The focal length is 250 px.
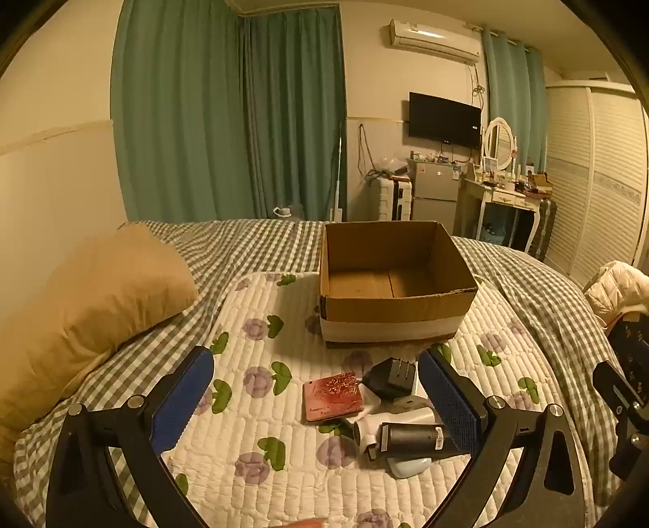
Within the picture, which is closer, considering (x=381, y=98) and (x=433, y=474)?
(x=433, y=474)

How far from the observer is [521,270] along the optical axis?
452 mm

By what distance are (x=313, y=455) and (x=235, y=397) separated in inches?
4.87

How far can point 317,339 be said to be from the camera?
0.38 metres

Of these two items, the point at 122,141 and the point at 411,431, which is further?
the point at 122,141

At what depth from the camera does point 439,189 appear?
175.0cm

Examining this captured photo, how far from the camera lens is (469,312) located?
0.39m

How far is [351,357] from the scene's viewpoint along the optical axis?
1.174ft

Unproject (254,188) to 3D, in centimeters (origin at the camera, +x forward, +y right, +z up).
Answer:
(227.1, -58.2, 86.9)

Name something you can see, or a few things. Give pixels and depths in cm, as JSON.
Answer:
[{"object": "cardboard box", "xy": [396, 308], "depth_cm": 30.0}, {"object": "reddish-pink wallet", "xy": [334, 396], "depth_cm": 28.8}, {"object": "black plug adapter", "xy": [392, 376], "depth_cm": 27.3}, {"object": "flowered quilted mat", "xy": [260, 406], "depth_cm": 28.1}, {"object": "checked bedspread", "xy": [252, 243], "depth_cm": 59.7}, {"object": "tan pillow", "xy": [102, 308], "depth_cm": 21.5}]

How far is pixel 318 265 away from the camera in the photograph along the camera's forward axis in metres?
0.54

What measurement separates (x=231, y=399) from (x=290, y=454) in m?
0.10

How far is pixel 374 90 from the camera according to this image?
171.6 centimetres

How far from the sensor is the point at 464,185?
6.316 ft

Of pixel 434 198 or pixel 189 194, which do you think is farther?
pixel 434 198

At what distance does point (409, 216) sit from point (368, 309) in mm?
1815

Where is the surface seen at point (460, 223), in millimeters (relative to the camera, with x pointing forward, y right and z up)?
(2092, 1425, 528)

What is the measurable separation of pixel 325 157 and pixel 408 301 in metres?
2.18
